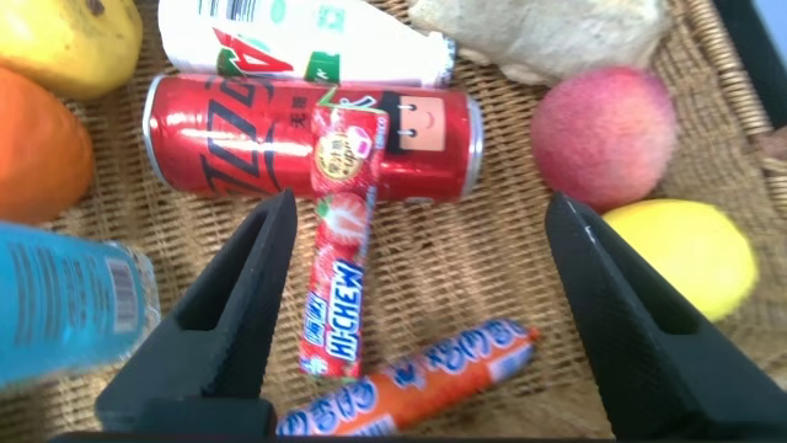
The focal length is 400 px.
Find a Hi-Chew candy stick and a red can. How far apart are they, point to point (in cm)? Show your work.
Hi-Chew candy stick: pixel (469, 362), depth: about 18.9 cm
Red can: pixel (228, 127), depth: about 17.3 cm
Difference across the image: about 15.2 cm
Depth difference = 18.9 - 17.3 = 1.6 cm
Total distance = sqrt(difference across the image^2 + depth difference^2) = sqrt(15.2^2 + 1.6^2) = 15.3 cm
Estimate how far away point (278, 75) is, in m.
0.20
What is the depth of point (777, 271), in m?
0.19
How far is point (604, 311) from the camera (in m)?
0.09
